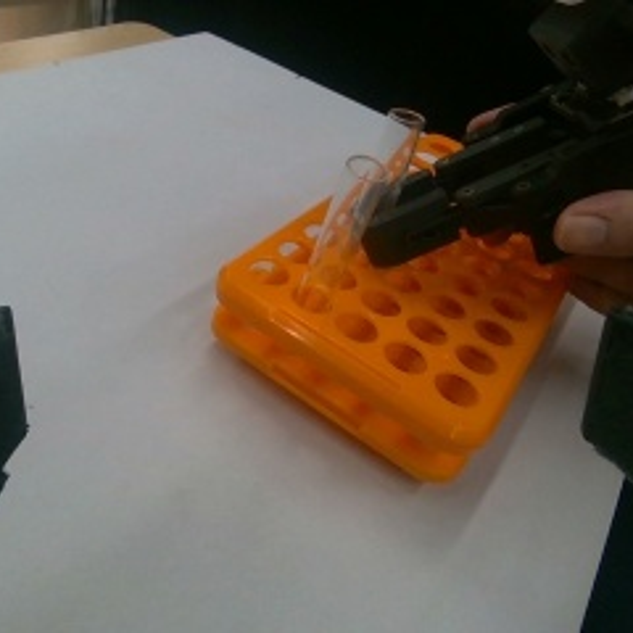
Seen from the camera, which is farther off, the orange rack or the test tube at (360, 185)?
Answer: orange rack
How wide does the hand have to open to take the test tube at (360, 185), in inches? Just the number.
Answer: 0.6
